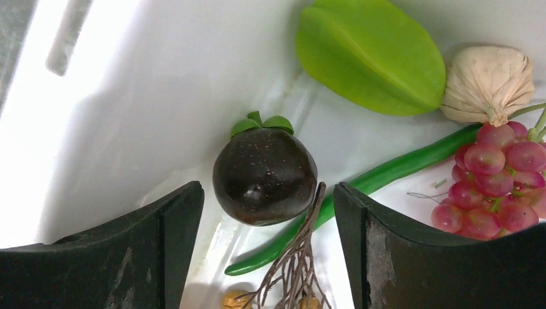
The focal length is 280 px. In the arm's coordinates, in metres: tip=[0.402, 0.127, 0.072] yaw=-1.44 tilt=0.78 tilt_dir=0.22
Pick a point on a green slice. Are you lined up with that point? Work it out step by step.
Green slice: pixel (370, 55)
Going straight down, the gripper lands at: (267, 188)
Gap right in the picture ≈ 0.053 m
Gap up in the picture ≈ 0.070 m
Picture right, in the arm's axes = (cos(yaw), sin(yaw)) = (cos(-1.44), sin(-1.44)) = (0.130, -0.991)
Picture up, in the arm's axes = (-sin(yaw), cos(yaw)) = (0.991, 0.130)
Move = gap right * picture right + gap up * picture up = 0.053 * (0.130, -0.991) + 0.070 * (0.991, 0.130) = (0.076, -0.043) m
Goal = tip + move = (0.402, 0.127) + (0.076, -0.043) = (0.478, 0.084) m
Length of the move = sqrt(0.076^2 + (-0.043)^2) = 0.087 m
Lined up (within 0.02 m)? 0.087 >= 0.02, so no
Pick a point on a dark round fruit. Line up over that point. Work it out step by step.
Dark round fruit: pixel (264, 176)
Going straight down, the gripper lands at: (267, 188)
Gap right in the picture ≈ -0.001 m
Gap up in the picture ≈ 0.007 m
Picture right, in the arm's axes = (cos(yaw), sin(yaw)) = (cos(-1.44), sin(-1.44)) = (0.130, -0.991)
Picture up, in the arm's axes = (-sin(yaw), cos(yaw)) = (0.991, 0.130)
Move = gap right * picture right + gap up * picture up = -0.001 * (0.130, -0.991) + 0.007 * (0.991, 0.130) = (0.007, 0.002) m
Goal = tip + move = (0.402, 0.127) + (0.007, 0.002) = (0.409, 0.129) m
Length of the move = sqrt(0.007^2 + 0.002^2) = 0.007 m
Lined up before moving (within 0.02 m)? 0.007 < 0.02, so yes
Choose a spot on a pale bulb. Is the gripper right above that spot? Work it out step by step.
Pale bulb: pixel (486, 84)
Going straight down, the gripper lands at: (267, 188)
Gap right in the picture ≈ 0.118 m
Gap up in the picture ≈ 0.056 m
Picture right, in the arm's axes = (cos(yaw), sin(yaw)) = (cos(-1.44), sin(-1.44)) = (0.130, -0.991)
Picture up, in the arm's axes = (-sin(yaw), cos(yaw)) = (0.991, 0.130)
Move = gap right * picture right + gap up * picture up = 0.118 * (0.130, -0.991) + 0.056 * (0.991, 0.130) = (0.071, -0.110) m
Goal = tip + move = (0.402, 0.127) + (0.071, -0.110) = (0.473, 0.017) m
Length of the move = sqrt(0.071^2 + (-0.110)^2) = 0.131 m
Lined up (within 0.02 m)? 0.131 >= 0.02, so no
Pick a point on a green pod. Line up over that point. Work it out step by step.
Green pod: pixel (385, 170)
Going straight down, the gripper lands at: (267, 188)
Gap right in the picture ≈ 0.076 m
Gap up in the picture ≈ 0.003 m
Picture right, in the arm's axes = (cos(yaw), sin(yaw)) = (cos(-1.44), sin(-1.44)) = (0.130, -0.991)
Picture up, in the arm's axes = (-sin(yaw), cos(yaw)) = (0.991, 0.130)
Move = gap right * picture right + gap up * picture up = 0.076 * (0.130, -0.991) + 0.003 * (0.991, 0.130) = (0.013, -0.075) m
Goal = tip + move = (0.402, 0.127) + (0.013, -0.075) = (0.415, 0.052) m
Length of the move = sqrt(0.013^2 + (-0.075)^2) = 0.076 m
Lined up before moving (within 0.02 m)? 0.076 >= 0.02, so no
